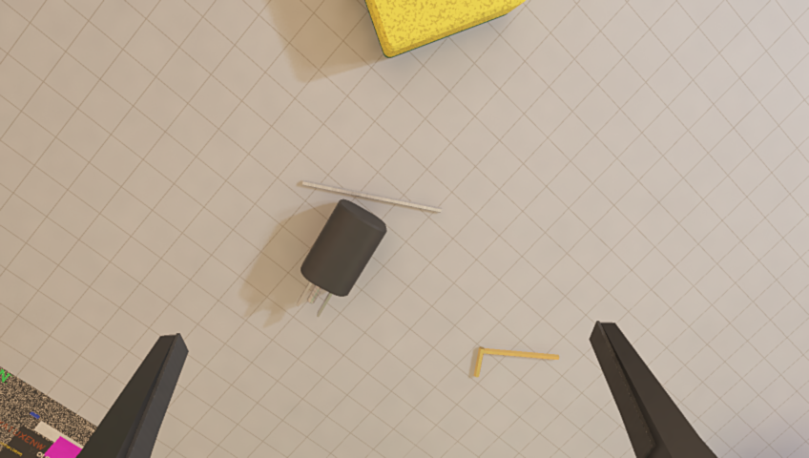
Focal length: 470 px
The along-axis distance from the fingertips to the hex key located at (508, 353) works out to 10 cm.
In the pointing direction, the distance still to close between the jaws and the driver bit located at (371, 196) is 14 cm.
In the left-right direction, the driver bit located at (371, 196) is displaced from the claw by 1 cm to the left.
From the fingertips, the distance to the charger located at (342, 251) comes to 13 cm.
